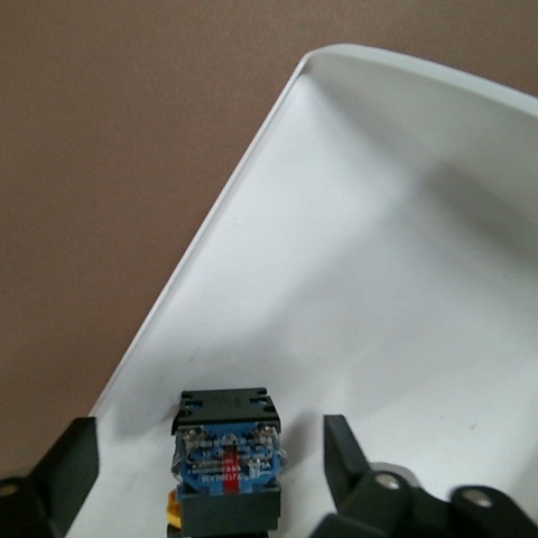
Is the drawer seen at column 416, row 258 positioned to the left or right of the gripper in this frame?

right

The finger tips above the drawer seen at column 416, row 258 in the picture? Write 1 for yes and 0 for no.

0

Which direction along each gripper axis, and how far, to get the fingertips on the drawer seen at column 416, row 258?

right by 81mm, then up by 63mm, then forward by 14mm

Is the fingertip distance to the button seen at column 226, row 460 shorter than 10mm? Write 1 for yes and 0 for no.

0

